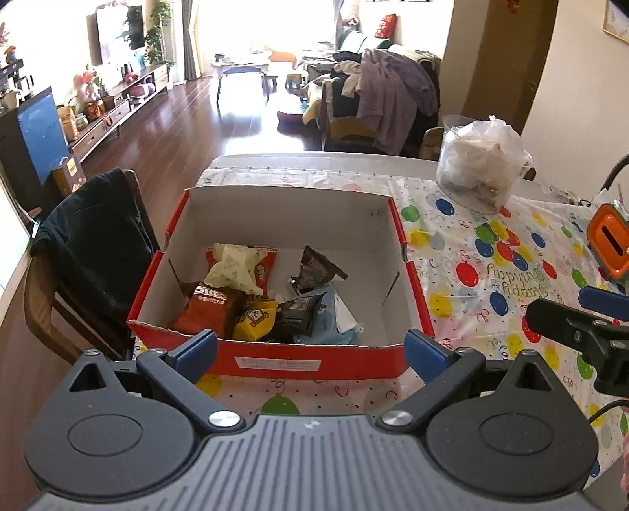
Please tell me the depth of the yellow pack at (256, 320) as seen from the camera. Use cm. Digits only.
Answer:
30.3
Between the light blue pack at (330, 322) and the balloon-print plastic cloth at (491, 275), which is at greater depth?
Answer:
balloon-print plastic cloth
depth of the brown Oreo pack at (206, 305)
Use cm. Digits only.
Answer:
29.1
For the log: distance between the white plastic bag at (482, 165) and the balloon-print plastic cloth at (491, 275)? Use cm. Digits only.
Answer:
22.5
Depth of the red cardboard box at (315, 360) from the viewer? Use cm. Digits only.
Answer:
25.8
